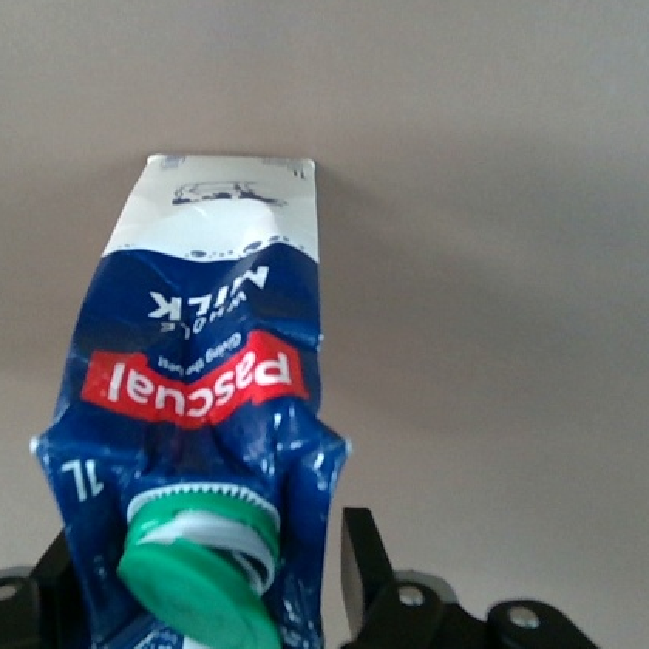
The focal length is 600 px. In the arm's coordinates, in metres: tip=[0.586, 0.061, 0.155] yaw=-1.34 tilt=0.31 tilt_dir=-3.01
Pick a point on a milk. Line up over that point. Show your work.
Milk: at (204, 363)
Going straight down, the gripper lands at: (252, 311)
Gap right in the image: about -0.003 m
Gap up in the image: about 0.059 m (measured in the arm's xy plane; from this camera angle, the point appears below the landing spot)
Image right, in the arm's axes = (cos(yaw), sin(yaw)) = (cos(-1.34), sin(-1.34)) = (0.229, -0.973)
Image up, in the arm's axes = (-sin(yaw), cos(yaw)) = (0.973, 0.229)
Move = gap right * image right + gap up * image up = -0.003 * (0.229, -0.973) + 0.059 * (0.973, 0.229) = (0.057, 0.016) m
Target = tip + move = (0.586, 0.061) + (0.057, 0.016) = (0.643, 0.077) m
Distance to move = sqrt(0.057^2 + 0.016^2) = 0.059 m
Already lined up (within 0.02 m)? 0.059 >= 0.02, so no
